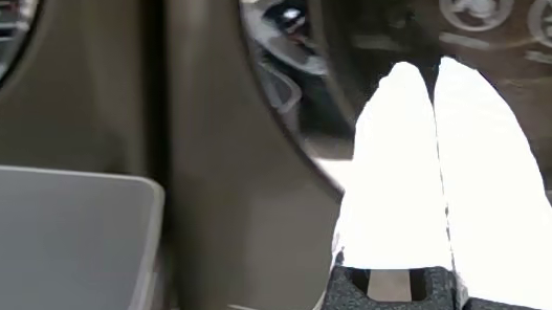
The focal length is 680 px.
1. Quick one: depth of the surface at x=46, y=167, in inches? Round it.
30 in
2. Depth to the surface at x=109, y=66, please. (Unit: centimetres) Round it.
68 cm
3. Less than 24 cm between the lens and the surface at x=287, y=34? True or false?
False
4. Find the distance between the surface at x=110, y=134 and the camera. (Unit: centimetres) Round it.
73 cm
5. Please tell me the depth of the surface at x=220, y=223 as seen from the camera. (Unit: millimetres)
742 mm
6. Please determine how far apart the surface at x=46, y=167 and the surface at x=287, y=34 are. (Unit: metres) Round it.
0.33 m
